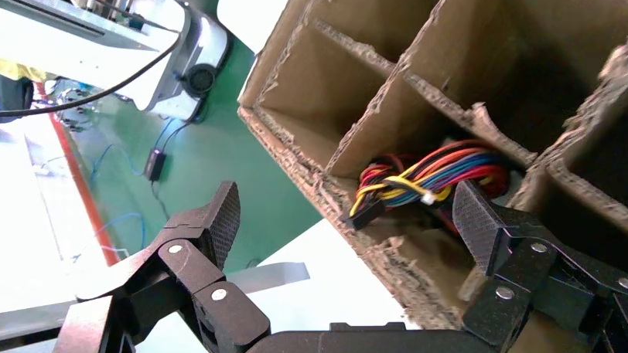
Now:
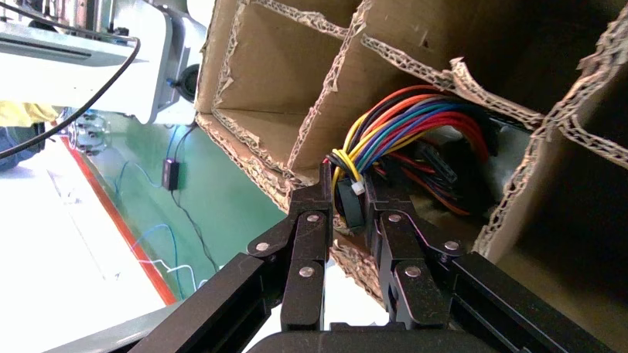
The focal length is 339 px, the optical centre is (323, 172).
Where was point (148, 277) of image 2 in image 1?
[108, 264]
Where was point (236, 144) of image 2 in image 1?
[272, 138]
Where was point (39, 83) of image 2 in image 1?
[46, 50]
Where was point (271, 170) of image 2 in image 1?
[302, 164]
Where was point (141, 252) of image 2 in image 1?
[105, 238]
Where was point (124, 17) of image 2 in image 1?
[142, 5]
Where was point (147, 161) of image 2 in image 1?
[132, 148]
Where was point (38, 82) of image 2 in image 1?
[45, 49]
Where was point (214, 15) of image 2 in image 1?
[276, 28]
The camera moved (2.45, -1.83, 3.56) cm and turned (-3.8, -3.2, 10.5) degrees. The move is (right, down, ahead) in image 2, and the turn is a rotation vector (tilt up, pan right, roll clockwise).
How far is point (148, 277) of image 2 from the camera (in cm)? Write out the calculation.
Same point in image 1: (108, 264)
Lens distortion: small
With the camera's turn undone = (108, 264) rotated by (3.8, 3.2, -10.5) degrees = (154, 272)
Disparity in x = 154 - 148 = 6 px, too small to triangulate
Depth: about 281.0 cm
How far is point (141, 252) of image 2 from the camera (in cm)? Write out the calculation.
Same point in image 1: (105, 238)
Lens distortion: small
With the camera's turn undone = (105, 238) rotated by (3.8, 3.2, -10.5) degrees = (146, 248)
Disparity in x = 146 - 141 = 5 px, too small to triangulate
Depth: about 287.1 cm
